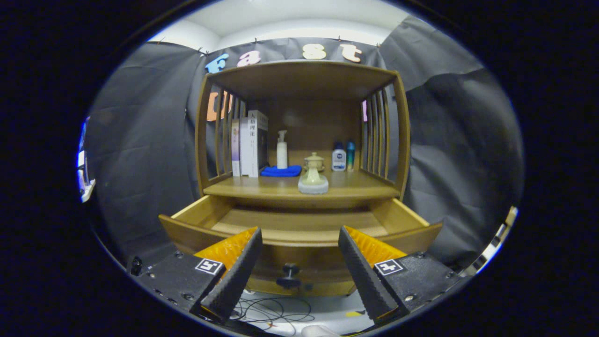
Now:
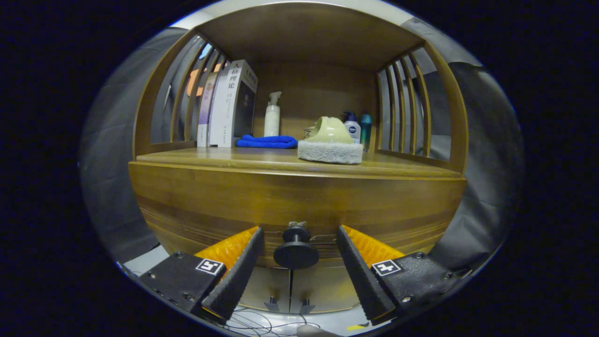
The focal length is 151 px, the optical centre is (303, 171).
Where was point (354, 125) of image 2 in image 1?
[341, 152]
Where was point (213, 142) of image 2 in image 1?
[245, 173]
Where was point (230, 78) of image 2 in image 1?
[250, 127]
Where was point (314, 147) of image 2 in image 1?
[304, 187]
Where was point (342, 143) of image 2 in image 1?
[317, 185]
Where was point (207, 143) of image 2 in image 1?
[240, 174]
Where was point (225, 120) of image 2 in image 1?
[252, 159]
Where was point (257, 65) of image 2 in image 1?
[265, 104]
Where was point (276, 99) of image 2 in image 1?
[283, 136]
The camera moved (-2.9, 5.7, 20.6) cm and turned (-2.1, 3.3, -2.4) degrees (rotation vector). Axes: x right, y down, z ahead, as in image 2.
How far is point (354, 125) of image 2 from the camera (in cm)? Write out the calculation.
Same point in image 1: (341, 152)
Lens distortion: too large to triangulate
Depth ≈ 42.9 cm
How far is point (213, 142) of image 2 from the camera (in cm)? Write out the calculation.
Same point in image 1: (245, 173)
Lens distortion: too large to triangulate
Depth ≈ 30.8 cm
